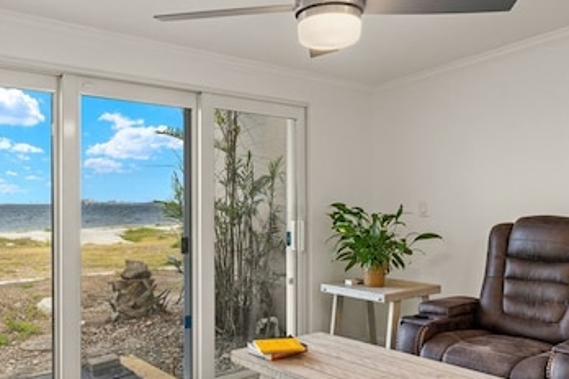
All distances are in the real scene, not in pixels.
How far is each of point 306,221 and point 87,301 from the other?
187cm

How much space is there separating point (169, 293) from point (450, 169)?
240 centimetres

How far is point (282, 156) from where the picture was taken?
423cm

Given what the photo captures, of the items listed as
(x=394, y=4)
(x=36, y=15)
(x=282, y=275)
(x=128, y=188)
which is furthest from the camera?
(x=282, y=275)

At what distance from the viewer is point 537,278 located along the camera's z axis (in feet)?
11.0

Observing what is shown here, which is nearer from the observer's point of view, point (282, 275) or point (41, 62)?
point (41, 62)

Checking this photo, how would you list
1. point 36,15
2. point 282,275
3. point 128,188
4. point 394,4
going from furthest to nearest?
point 282,275 → point 128,188 → point 36,15 → point 394,4

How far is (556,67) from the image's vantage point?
12.0ft

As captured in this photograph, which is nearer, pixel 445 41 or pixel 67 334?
pixel 67 334

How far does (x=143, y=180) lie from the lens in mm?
3374

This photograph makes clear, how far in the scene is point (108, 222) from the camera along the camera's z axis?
3190mm

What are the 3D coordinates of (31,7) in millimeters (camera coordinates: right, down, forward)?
(-1351, -972, 2682)

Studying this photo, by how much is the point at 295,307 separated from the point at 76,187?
2.04 meters

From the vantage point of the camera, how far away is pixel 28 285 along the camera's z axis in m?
2.87

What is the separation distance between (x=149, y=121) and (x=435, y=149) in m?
2.32

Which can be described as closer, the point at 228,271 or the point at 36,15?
the point at 36,15

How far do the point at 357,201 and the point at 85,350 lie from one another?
2.60 metres

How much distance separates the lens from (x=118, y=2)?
2.69m

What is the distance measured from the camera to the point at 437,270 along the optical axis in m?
4.34

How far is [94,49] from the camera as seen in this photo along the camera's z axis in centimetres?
306

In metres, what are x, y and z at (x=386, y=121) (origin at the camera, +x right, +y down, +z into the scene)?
(0.88, -0.59, 4.76)

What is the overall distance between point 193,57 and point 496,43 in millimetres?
2055

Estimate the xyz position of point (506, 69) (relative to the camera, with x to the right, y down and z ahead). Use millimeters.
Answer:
(1549, -847, 3943)
